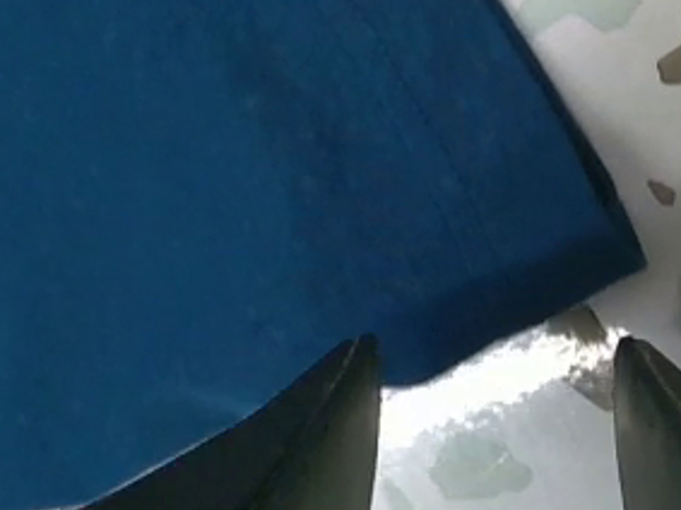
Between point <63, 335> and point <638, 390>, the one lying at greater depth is point <63, 335>.
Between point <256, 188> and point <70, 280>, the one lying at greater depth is point <70, 280>.
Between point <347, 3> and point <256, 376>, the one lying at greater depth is point <256, 376>.
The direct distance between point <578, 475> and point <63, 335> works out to 11 cm.
